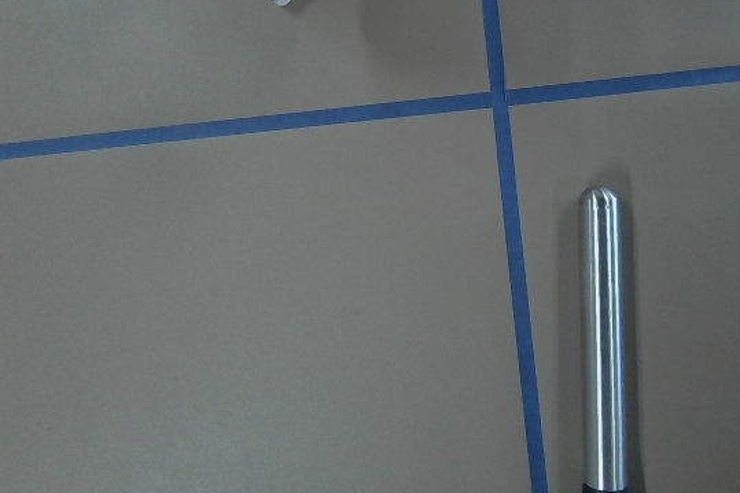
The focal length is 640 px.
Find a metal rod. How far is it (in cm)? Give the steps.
Location: (602, 269)
Opposite edges: (582, 343), (622, 342)
Size in pixels = √((622 - 582)² + (343 - 342)²) = 40 px
Real size ≈ 2.3 cm
Distance from the camera = focal length × real size / size in pixels = 640 × 2.3 / 40 = 36.8 cm
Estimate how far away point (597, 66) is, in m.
0.390
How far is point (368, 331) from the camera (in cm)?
39.5
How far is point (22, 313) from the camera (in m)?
0.406
